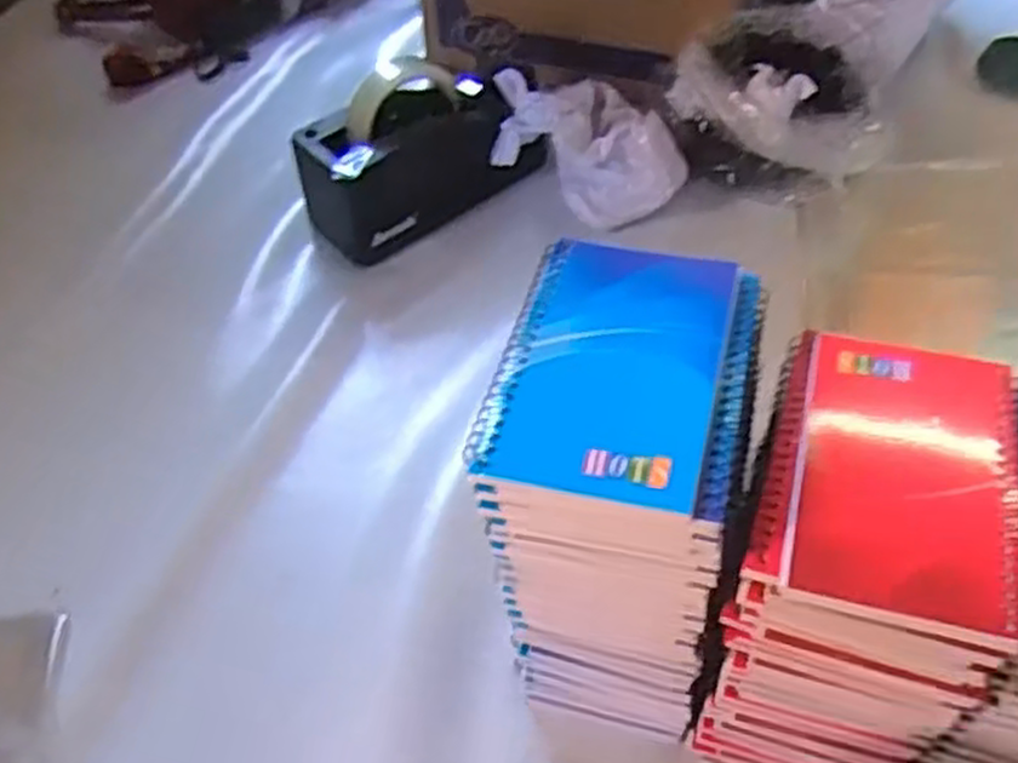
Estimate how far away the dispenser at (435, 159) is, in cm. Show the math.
Edge pixels: (307, 210), (502, 96)
Actual span ≈ 17.8 cm
Apparent span = sqrt((502 - 307)^2 + (210 - 96)^2) = 226 px
Focal length ≈ 930 px
Depth = focal length * actual span / apparent span = 930 * 17.8 / 226 = 73.2 cm
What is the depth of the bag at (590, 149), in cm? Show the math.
Edge pixels: (493, 79), (679, 190)
Actual span ≈ 17.1 cm
Apparent span = sqrt((679 - 493)^2 + (190 - 79)^2) = 217 px
Depth = focal length * actual span / apparent span = 930 * 17.1 / 217 = 73.3 cm
